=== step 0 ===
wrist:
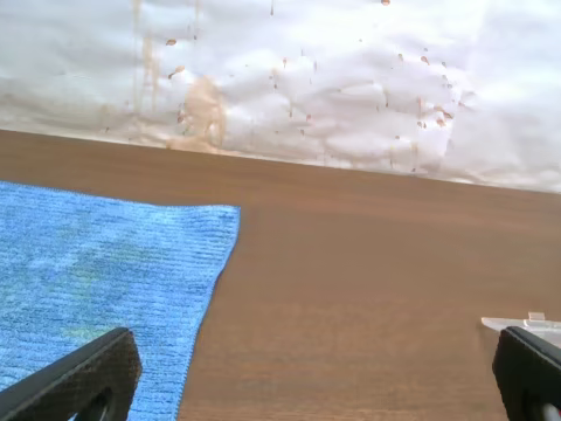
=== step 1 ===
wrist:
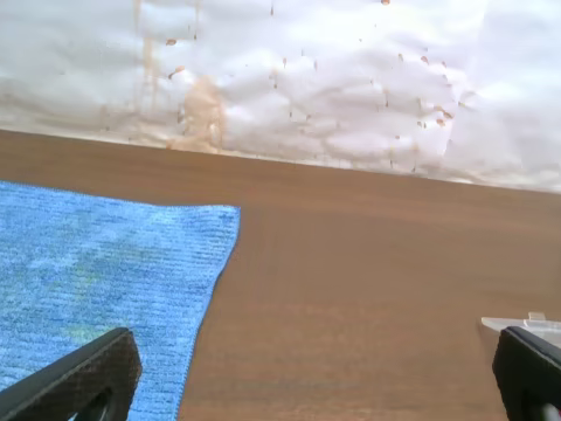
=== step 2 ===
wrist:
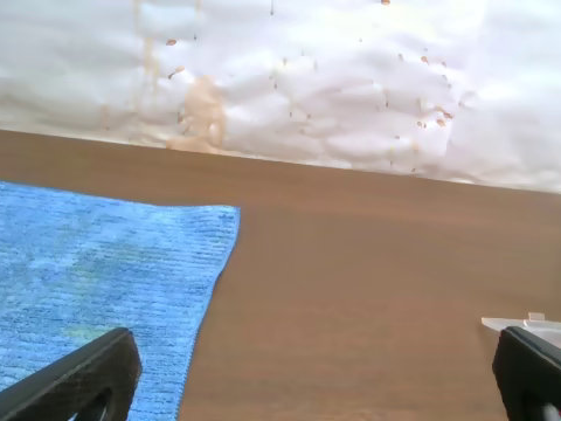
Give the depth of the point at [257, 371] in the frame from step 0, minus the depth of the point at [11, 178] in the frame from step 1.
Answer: -20.3 cm.
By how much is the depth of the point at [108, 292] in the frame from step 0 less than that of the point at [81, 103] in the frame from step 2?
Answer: 25.8 cm.
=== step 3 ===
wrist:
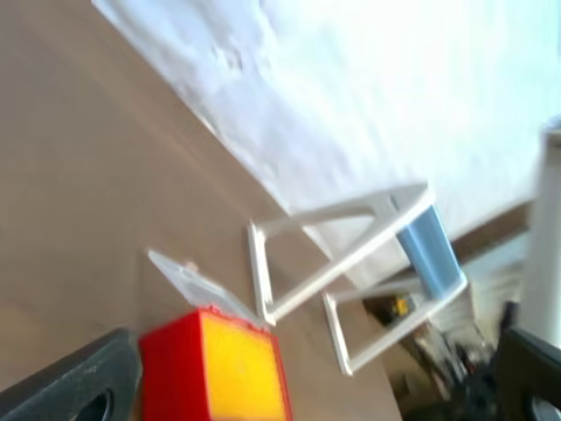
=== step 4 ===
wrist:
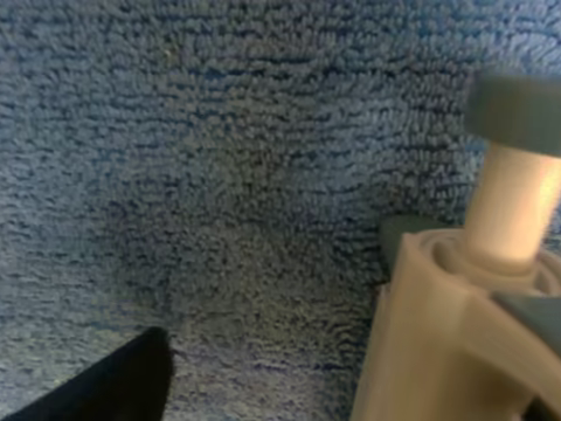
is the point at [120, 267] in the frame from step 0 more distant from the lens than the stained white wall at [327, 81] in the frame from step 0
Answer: Nope.
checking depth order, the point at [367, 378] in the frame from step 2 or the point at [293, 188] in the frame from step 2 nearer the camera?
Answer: The point at [367, 378] in the frame from step 2.
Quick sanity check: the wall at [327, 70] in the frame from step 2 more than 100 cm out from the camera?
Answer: Nope.
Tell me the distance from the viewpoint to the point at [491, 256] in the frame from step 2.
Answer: 43.7 cm.
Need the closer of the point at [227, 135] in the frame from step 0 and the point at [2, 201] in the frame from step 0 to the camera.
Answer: The point at [2, 201] in the frame from step 0.
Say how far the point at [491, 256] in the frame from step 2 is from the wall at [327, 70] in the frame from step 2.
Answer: 33.8 cm.
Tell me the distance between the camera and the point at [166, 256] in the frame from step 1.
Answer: 38.2 cm.
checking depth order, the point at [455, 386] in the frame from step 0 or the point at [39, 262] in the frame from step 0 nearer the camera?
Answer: The point at [455, 386] in the frame from step 0.
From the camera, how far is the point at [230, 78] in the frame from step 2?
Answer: 56.2 cm.
